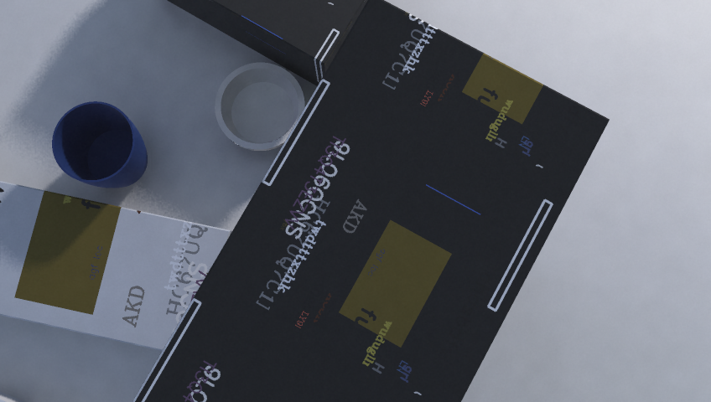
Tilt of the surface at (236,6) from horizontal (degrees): 0°
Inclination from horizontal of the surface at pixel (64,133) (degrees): 87°
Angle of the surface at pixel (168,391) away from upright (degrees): 90°
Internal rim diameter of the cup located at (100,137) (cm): 4.4 cm
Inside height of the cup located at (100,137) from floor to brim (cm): 4.4 cm
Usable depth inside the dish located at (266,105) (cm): 1.5 cm
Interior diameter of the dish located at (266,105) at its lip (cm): 4.7 cm
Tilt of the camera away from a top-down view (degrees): 9°
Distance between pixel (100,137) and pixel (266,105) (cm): 10.3 cm
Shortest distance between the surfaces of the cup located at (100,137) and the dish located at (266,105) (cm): 4.5 cm
